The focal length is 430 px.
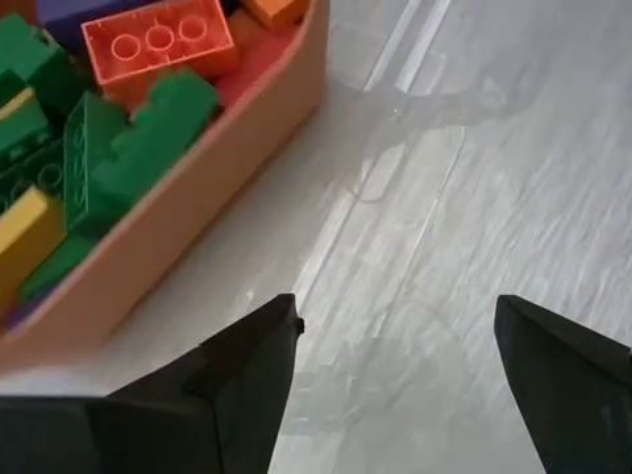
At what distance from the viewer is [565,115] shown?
0.786 ft

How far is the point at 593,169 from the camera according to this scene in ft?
0.751

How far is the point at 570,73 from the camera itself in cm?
24.6

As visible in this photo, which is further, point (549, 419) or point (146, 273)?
point (146, 273)

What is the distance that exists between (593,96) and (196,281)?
25.3 cm

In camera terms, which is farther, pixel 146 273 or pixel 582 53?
pixel 582 53

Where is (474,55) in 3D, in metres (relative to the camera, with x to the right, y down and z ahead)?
(0.098, -0.112, 0.257)

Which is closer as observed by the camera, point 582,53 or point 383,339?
point 383,339

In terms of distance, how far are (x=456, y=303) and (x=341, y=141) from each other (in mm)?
113

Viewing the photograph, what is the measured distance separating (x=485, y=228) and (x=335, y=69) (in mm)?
134

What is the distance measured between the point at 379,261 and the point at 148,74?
0.474 feet

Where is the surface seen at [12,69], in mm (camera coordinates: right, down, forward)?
(-137, -76, 202)

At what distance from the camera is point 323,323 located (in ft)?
0.737

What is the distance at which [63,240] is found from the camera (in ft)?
0.641

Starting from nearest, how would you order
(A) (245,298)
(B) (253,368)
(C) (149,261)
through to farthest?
(B) (253,368)
(C) (149,261)
(A) (245,298)

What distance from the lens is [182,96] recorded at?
0.194 metres

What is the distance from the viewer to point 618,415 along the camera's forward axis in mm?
58

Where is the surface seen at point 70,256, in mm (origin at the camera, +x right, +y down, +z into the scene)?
(-107, 8, 193)

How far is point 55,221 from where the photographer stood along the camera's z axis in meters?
0.188

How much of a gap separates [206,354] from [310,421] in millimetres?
157

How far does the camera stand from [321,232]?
238 millimetres

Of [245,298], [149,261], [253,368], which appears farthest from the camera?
[245,298]

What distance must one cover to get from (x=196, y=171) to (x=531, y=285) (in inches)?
6.88
